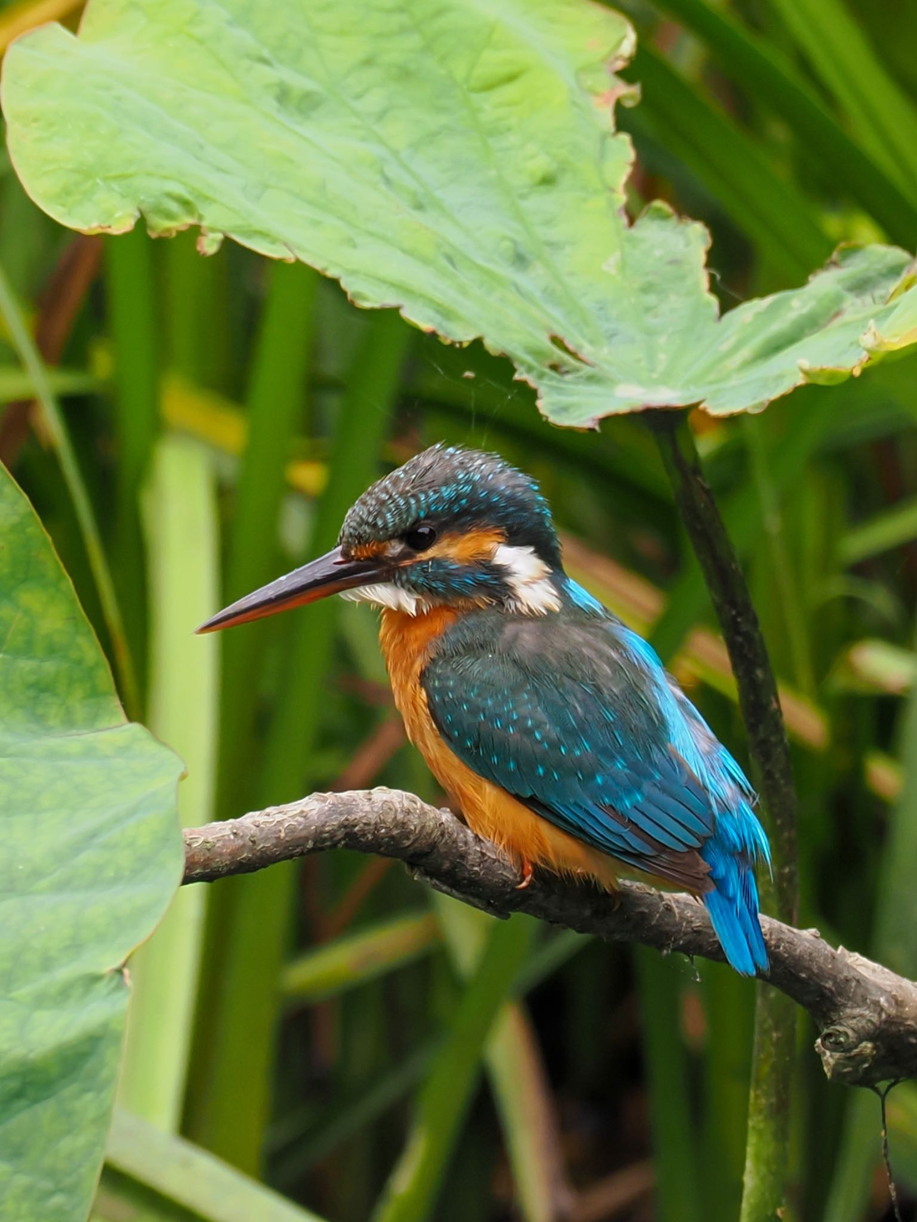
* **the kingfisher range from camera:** 41.5 centimeters
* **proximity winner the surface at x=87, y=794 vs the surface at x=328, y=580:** the surface at x=87, y=794
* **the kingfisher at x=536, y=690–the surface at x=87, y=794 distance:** 13.3 centimeters
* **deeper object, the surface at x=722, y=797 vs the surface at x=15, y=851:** the surface at x=722, y=797
